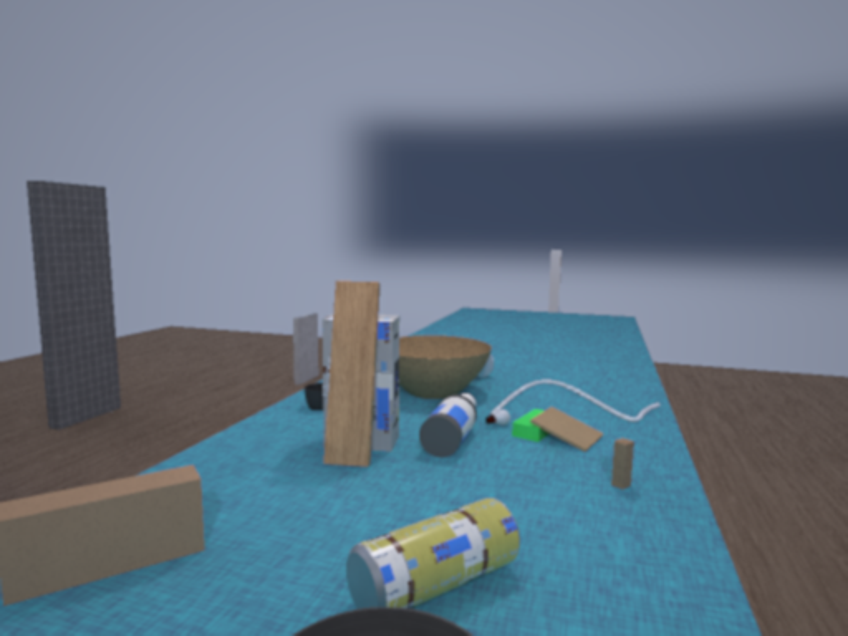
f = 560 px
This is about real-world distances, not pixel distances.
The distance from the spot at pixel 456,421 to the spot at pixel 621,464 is 0.194 metres.
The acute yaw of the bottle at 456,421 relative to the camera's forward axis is 17 deg.
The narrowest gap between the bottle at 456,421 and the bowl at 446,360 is 0.063 metres.
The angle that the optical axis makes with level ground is 9 deg.
